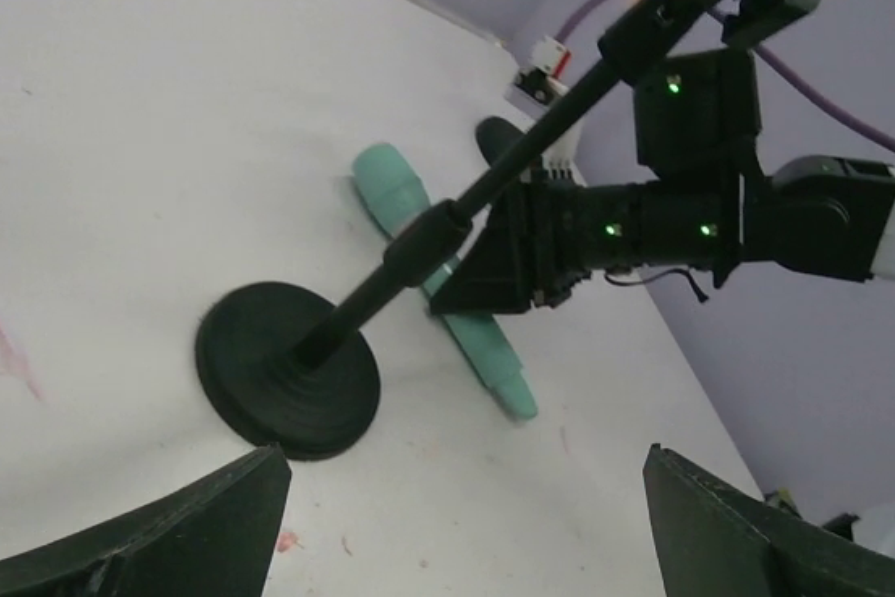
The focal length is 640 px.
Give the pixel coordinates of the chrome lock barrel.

I can't spot any chrome lock barrel.

Locate a teal microphone with one point.

(392, 183)

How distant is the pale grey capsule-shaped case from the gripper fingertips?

I don't see the pale grey capsule-shaped case anywhere in the frame.

